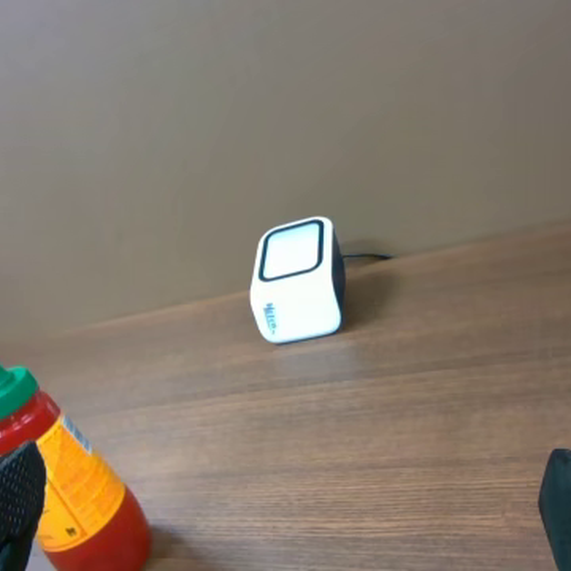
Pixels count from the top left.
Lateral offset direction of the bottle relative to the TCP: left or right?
Left!
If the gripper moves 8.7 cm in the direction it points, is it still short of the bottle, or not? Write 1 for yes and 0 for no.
1
